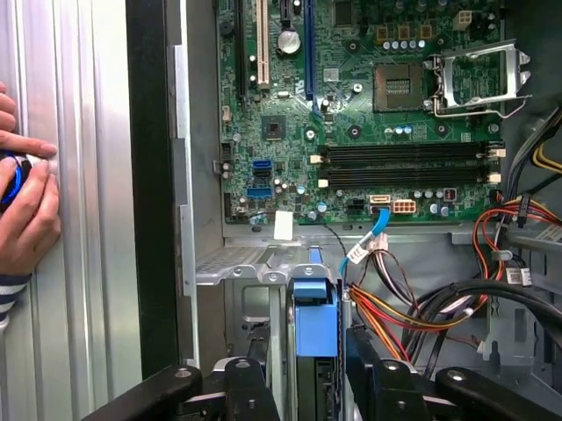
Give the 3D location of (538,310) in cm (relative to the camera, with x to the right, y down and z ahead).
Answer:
(16.6, 6.1, 22.1)

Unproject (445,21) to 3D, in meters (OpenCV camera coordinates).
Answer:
(0.142, -0.167, 0.297)

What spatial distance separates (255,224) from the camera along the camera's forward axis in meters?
0.32

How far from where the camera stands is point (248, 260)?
0.22 meters

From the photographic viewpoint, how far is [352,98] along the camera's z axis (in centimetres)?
30.7

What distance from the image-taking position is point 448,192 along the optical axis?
0.30 metres

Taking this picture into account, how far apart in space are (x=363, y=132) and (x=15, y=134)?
0.35 m

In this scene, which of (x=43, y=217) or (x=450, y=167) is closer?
(x=450, y=167)

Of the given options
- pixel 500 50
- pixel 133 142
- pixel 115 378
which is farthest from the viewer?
pixel 115 378

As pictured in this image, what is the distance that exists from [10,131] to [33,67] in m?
0.07

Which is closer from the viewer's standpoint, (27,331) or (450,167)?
(450,167)

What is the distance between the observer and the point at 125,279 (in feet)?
1.15

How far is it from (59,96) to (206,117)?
18.7 cm

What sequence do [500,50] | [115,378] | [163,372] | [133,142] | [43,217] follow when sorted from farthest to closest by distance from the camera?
[115,378]
[43,217]
[500,50]
[133,142]
[163,372]

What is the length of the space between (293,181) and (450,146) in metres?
0.14

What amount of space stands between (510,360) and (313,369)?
0.18 meters

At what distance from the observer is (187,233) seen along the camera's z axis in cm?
16.8

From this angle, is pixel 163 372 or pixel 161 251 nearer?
pixel 163 372

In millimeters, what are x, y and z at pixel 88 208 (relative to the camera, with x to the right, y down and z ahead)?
(-196, -7, 351)

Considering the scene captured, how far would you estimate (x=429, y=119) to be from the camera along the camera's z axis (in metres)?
0.30

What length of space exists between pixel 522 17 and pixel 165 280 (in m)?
0.34

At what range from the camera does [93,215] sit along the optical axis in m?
0.35

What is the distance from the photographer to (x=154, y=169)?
162mm
